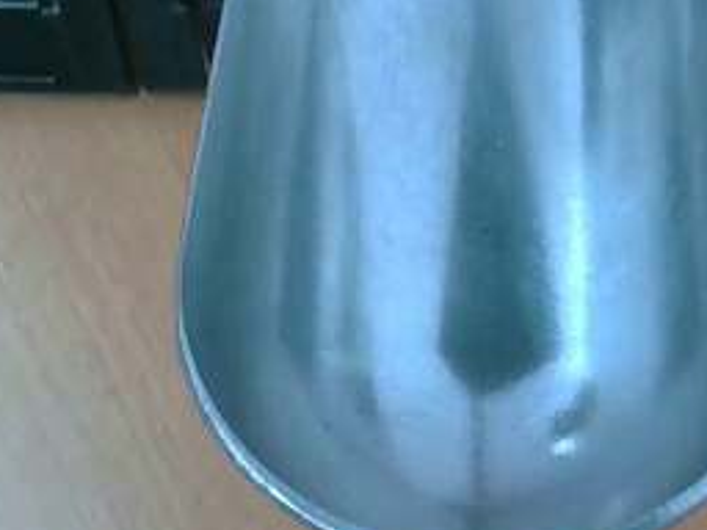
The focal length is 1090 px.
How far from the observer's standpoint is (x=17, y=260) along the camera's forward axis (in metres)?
0.274

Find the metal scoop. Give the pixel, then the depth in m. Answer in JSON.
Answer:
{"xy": [492, 150], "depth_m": 0.115}

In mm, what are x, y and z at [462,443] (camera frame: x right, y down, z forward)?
(11, 17, 103)

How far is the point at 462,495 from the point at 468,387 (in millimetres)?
11

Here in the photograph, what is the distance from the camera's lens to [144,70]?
9.63 inches

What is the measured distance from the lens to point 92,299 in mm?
273

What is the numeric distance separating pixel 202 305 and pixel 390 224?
0.022 metres

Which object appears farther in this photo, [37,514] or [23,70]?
[37,514]

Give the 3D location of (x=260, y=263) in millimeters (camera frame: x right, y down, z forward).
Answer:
(-9, 0, 108)

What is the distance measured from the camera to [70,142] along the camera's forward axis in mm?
273

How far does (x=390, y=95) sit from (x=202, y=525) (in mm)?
178

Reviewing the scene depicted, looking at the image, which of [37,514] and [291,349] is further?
[37,514]

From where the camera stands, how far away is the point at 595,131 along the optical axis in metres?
0.113

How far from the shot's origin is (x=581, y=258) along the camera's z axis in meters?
0.109

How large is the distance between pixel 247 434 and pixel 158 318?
7.11 inches

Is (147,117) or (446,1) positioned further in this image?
(147,117)

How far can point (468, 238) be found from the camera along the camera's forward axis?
11.1 centimetres

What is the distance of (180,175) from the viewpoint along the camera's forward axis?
27.2 centimetres
